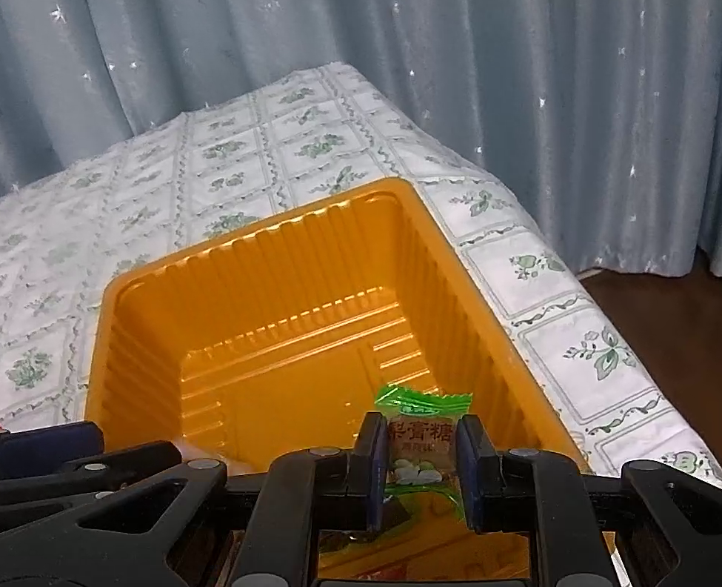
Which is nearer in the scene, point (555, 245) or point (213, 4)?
point (213, 4)

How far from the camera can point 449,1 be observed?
0.83 m

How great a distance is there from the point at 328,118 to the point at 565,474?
57.5 cm

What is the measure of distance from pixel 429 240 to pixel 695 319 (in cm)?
121.8

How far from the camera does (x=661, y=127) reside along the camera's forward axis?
105.9 centimetres

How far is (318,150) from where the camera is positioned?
556 millimetres

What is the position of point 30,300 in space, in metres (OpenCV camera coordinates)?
(-0.336, 0.007, 0.491)

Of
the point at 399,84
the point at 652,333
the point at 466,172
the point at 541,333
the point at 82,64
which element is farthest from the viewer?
the point at 652,333

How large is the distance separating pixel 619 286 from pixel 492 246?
1133 mm

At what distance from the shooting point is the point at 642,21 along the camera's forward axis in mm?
925

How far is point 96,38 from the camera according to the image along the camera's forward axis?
0.69 metres

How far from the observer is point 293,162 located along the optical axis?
553mm

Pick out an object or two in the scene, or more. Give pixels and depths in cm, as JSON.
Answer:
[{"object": "orange tray", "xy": [246, 256], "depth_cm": 36.1}, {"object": "green-wrapped candy", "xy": [421, 453], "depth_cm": 13.1}]

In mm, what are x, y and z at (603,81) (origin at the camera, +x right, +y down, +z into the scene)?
(497, -447, 1019)

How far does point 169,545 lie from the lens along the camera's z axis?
6.5 centimetres

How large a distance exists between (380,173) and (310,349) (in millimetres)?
196

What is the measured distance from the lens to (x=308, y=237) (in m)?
0.36

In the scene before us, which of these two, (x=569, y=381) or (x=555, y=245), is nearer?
(x=569, y=381)
